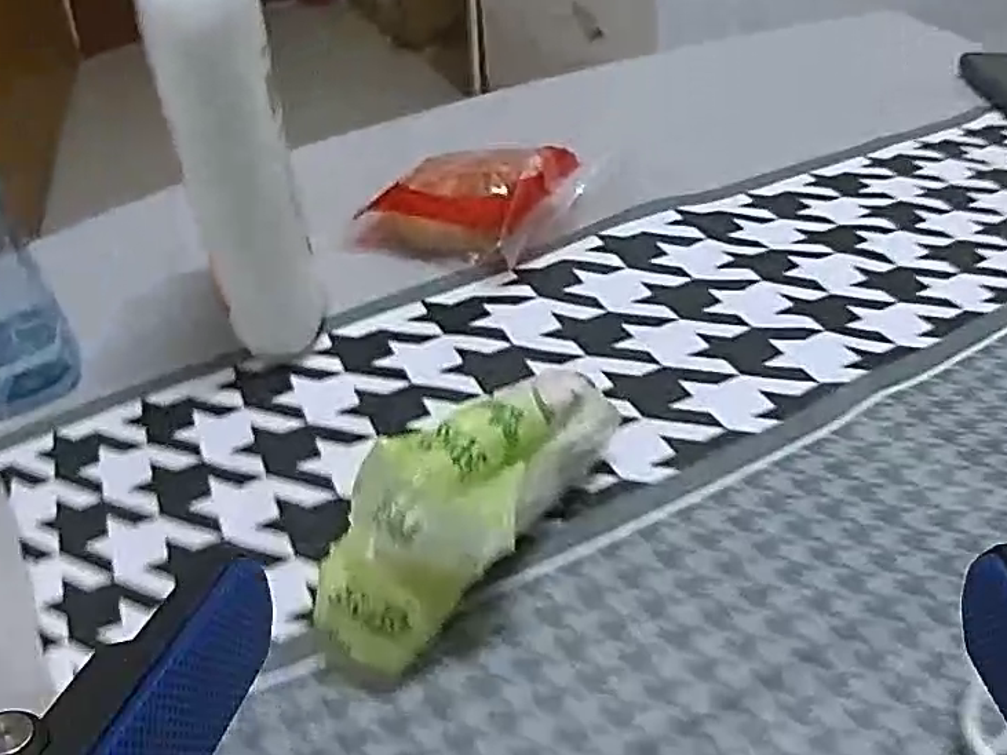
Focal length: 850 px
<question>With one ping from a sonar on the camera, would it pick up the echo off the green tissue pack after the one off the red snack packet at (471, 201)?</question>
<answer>No</answer>
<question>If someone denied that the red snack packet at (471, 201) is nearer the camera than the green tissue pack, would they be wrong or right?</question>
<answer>Right</answer>
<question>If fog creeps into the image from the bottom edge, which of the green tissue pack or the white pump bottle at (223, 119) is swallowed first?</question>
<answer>The green tissue pack</answer>
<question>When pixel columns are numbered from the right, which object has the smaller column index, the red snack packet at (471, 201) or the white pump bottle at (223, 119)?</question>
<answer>The red snack packet</answer>
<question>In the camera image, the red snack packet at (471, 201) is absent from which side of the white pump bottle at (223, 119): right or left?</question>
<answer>Left</answer>
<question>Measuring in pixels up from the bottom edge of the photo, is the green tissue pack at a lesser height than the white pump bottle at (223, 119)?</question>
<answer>Yes</answer>
